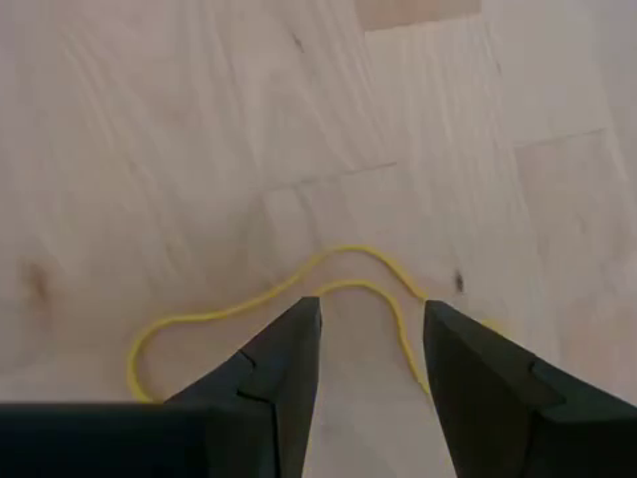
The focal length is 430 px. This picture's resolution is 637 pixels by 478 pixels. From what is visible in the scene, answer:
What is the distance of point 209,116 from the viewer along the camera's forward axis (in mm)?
136

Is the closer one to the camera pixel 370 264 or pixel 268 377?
pixel 268 377

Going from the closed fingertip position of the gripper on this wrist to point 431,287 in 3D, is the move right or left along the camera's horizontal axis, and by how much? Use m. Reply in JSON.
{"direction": "right", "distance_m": 0.025}

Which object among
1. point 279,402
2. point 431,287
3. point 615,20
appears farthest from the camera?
point 615,20

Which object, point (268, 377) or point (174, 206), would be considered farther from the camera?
point (174, 206)

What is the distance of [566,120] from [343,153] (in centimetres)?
9.0

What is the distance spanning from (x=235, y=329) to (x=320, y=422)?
0.041 metres

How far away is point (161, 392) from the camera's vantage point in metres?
0.129

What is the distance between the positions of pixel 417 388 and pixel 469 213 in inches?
2.50

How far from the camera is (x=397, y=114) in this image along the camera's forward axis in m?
0.148

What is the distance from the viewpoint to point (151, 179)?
13.2 cm

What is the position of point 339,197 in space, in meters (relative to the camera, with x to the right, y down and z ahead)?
(0.007, -0.014, 0.143)

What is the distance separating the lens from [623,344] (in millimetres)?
161

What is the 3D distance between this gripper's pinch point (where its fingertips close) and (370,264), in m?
0.036

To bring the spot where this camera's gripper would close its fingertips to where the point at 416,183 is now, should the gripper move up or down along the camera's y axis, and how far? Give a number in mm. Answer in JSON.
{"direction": "up", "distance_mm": 38}

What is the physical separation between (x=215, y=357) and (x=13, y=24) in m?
0.114

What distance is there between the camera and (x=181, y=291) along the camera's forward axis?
13.2 centimetres

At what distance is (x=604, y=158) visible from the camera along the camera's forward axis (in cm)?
16.4

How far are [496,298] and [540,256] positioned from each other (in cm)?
2.4

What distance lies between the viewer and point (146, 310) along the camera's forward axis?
0.130 m

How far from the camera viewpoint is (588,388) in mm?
63

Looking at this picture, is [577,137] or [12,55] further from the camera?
[577,137]

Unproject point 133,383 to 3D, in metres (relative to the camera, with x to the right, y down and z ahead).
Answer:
(-0.054, 0.042, 0.128)

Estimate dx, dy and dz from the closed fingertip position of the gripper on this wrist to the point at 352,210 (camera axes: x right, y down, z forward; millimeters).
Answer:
(-3, -29, 35)

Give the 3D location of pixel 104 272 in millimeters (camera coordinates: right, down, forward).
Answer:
(-63, 10, 128)

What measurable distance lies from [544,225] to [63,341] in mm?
165

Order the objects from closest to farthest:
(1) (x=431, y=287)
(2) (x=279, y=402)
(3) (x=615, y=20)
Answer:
(2) (x=279, y=402)
(1) (x=431, y=287)
(3) (x=615, y=20)
